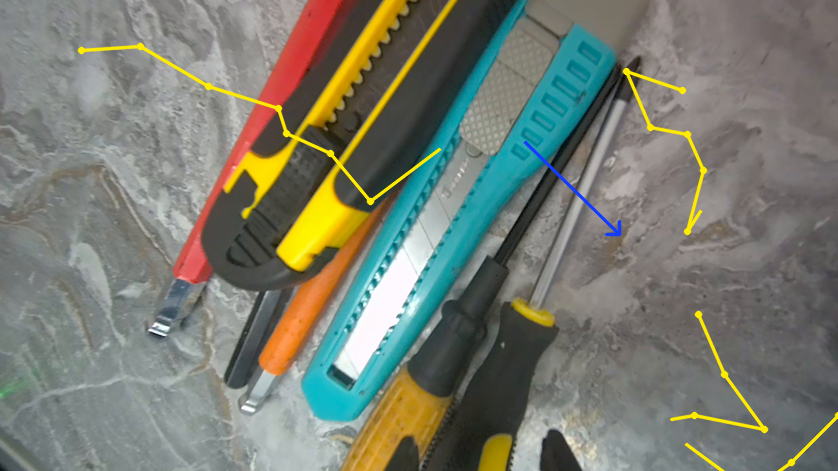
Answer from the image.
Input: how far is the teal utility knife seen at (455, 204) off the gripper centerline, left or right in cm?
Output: left: 0.4
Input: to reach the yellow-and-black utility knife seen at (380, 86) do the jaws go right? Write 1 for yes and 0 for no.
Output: 0
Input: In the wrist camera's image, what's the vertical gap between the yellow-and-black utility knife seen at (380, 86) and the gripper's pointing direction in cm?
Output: up: 7.7
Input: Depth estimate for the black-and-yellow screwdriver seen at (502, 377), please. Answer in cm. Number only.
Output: 11.0
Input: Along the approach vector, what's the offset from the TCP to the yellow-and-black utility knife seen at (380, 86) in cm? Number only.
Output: 5.2
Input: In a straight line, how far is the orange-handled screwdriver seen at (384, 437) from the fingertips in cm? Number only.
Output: 3.3
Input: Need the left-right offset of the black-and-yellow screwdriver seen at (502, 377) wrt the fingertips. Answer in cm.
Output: right: 1.0
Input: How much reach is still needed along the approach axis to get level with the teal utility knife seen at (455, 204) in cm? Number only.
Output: 4.8
